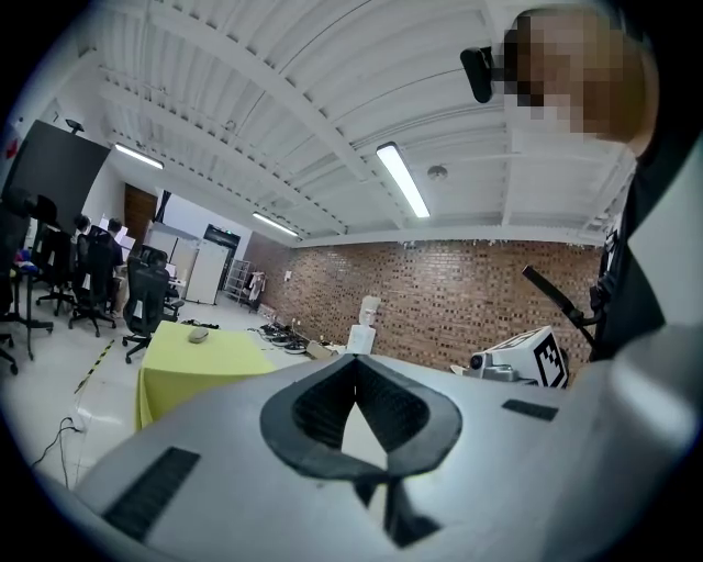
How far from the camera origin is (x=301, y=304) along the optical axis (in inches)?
162.02

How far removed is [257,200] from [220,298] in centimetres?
462.4

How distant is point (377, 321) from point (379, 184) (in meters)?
2.161

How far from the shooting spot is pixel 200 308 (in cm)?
338.0

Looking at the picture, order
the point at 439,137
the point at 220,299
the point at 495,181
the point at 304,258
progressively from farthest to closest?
1. the point at 220,299
2. the point at 304,258
3. the point at 495,181
4. the point at 439,137

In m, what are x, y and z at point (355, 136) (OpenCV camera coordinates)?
(0.028, -1.573, 1.525)

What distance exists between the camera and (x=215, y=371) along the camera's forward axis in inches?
19.79

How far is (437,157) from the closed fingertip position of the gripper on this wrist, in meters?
2.209

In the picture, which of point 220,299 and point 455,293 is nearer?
point 455,293

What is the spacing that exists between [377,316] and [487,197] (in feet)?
8.213

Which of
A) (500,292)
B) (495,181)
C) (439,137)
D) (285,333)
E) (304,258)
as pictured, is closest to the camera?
(439,137)

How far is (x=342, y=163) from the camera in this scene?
1.965 m

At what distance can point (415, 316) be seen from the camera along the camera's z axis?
2395mm

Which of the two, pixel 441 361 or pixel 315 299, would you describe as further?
pixel 315 299

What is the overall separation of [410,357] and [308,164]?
3.211m

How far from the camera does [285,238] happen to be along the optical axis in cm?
489.3

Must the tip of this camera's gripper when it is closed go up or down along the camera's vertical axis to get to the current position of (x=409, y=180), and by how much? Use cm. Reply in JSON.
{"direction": "up", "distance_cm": 104.1}

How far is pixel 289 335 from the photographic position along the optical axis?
11.539ft

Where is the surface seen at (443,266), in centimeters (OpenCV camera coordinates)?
(137.4, -16.6, 233.6)

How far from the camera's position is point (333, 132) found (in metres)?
1.446

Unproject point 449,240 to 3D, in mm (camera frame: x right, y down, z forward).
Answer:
(1527, -571, 2366)

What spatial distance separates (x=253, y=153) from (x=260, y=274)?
4.333m

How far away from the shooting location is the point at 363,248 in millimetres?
3393

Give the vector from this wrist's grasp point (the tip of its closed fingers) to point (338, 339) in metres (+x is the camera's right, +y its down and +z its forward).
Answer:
(-0.283, 1.183, 3.021)

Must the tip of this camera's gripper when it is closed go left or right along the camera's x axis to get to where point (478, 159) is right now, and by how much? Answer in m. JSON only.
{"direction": "right", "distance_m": 1.206}

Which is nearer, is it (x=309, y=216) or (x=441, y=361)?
(x=441, y=361)

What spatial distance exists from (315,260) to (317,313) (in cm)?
139.5
